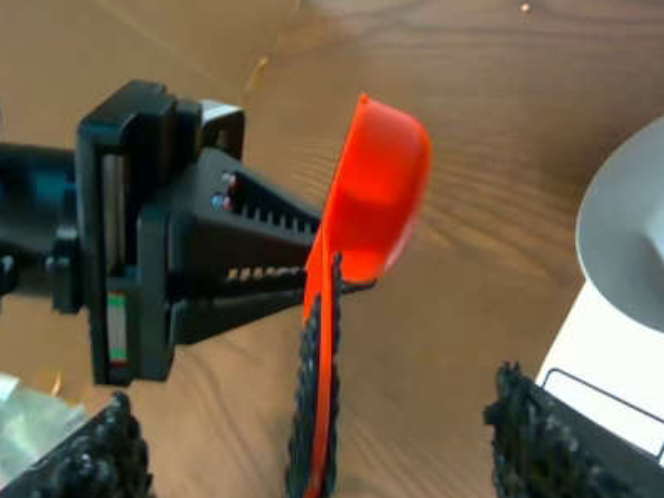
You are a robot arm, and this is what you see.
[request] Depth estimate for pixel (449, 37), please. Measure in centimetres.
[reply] approx. 57.1 cm
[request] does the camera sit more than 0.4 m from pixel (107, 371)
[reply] no
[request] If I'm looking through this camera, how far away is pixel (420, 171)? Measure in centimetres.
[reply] approx. 17.5 cm
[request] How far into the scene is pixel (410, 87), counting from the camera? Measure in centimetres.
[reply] approx. 58.3 cm
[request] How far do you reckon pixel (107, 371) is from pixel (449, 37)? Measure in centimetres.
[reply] approx. 50.8 cm
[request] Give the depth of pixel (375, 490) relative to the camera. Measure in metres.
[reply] approx. 0.398 m
